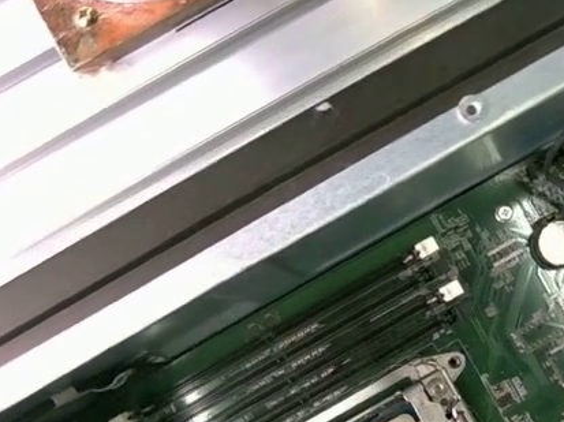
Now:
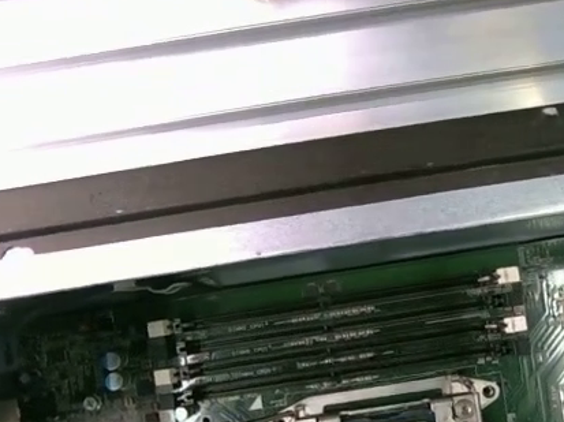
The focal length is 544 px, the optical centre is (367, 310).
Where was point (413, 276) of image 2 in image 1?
[342, 281]
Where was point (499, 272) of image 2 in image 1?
[417, 248]
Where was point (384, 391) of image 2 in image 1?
[356, 399]
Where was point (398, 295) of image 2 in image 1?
[334, 305]
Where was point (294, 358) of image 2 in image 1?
[260, 400]
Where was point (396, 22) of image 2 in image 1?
[241, 49]
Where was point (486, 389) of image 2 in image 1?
[452, 361]
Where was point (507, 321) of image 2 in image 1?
[442, 290]
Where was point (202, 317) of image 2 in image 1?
[161, 395]
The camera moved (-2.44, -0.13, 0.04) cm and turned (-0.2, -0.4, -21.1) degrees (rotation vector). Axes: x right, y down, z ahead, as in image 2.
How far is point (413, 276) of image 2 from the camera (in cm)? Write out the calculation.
In image 1: (342, 281)
Lens distortion: small
Corrected for the turn = (342, 281) rotated by (0.2, 0.4, 21.1) degrees = (358, 273)
Disparity in x = 358 - 413 = -55 px
Pixels from centre = 358 - 367 = -9 px
Depth = (focal length * move right - pixels from centre * move ahead) / disparity = (544 * (-2.44) - (-9) * 0.04) / (-55) = (-1327.36 - (-0.36)) / (-55) = -1327 / (-55) = 24.1 cm
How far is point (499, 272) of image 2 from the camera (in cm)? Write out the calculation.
In image 1: (417, 248)
Lens distortion: small
Corrected for the turn = (417, 248) rotated by (0.2, 0.4, 21.1) degrees = (440, 269)
Disparity in x = 440 - 499 = -59 px
Pixels from centre = 440 - 367 = 73 px
Depth = (focal length * move right - pixels from centre * move ahead) / disparity = (544 * (-2.44) - 73 * 0.04) / (-59) = (-1327.36 - 2.92) / (-59) = -1330.28 / (-59) = 22.5 cm
